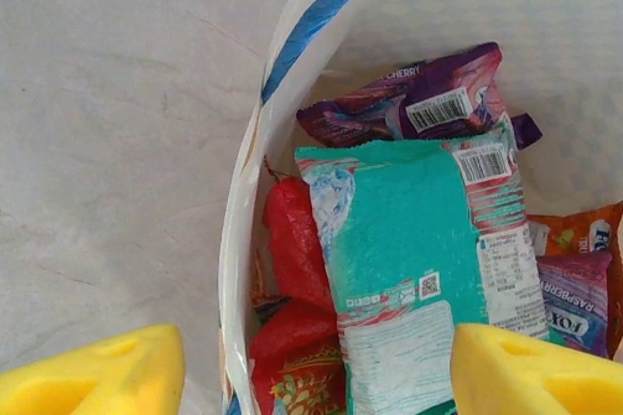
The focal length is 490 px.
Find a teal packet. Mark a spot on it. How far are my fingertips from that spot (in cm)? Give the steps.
Where the fingertips would meet: at (317, 350), depth: about 9.3 cm
Teal packet: at (408, 227), depth: about 23.1 cm
Forward = object depth - fingertip depth = 23.1 - 9.3 = 13.8 cm
Right of the fingertips: about 4.4 cm
Down from the fingertips: about -0.6 cm
Total distance = sqrt(forward^2 + right^2 + down^2) = sqrt(13.8^2 + 4.4^2 + (-0.6)^2) = 14.5 cm
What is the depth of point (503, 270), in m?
0.247
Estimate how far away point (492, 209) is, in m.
0.246
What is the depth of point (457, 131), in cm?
28.3
